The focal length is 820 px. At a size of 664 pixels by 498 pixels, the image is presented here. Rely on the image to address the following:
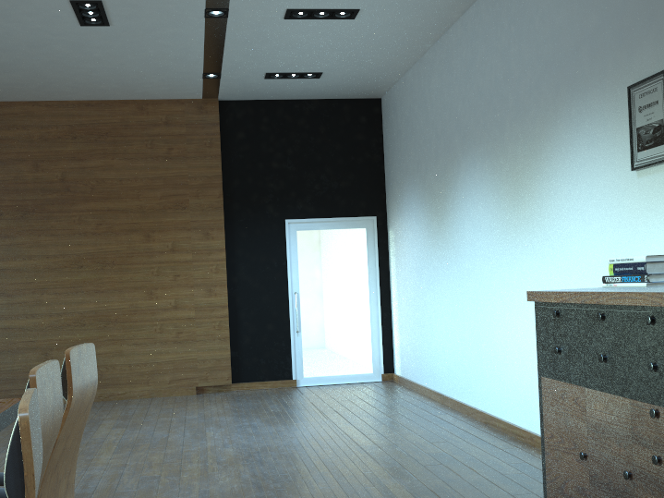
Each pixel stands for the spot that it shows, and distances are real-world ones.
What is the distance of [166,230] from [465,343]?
4.27m

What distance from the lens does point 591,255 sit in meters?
5.30

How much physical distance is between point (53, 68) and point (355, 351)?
16.4 ft

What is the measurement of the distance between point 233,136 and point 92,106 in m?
1.76

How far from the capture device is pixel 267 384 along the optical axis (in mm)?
10385

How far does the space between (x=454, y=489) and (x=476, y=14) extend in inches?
165

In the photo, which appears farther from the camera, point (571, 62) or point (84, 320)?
point (84, 320)

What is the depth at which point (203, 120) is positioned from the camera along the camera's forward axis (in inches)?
408

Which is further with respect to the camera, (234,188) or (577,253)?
(234,188)

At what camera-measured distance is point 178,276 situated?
33.5 feet

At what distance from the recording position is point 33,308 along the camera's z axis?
9898 mm

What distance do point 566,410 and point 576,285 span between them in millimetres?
1636

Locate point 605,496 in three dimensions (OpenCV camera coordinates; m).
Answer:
(1.24, 1.12, 3.69)

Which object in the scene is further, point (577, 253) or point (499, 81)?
point (499, 81)

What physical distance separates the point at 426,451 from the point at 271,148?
5403 millimetres

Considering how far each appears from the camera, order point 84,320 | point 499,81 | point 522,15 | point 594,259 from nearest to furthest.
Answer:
point 594,259, point 522,15, point 499,81, point 84,320

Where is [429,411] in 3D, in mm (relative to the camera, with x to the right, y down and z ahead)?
(973, 1616, 8088)

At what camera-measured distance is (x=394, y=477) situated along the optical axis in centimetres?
546

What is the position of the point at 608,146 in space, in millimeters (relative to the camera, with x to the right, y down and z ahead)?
(1684, -623, 5049)

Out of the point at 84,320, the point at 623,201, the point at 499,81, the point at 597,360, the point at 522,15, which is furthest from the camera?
the point at 84,320

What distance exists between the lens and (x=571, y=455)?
401 centimetres

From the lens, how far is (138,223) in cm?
1015

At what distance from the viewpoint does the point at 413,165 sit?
9430 mm
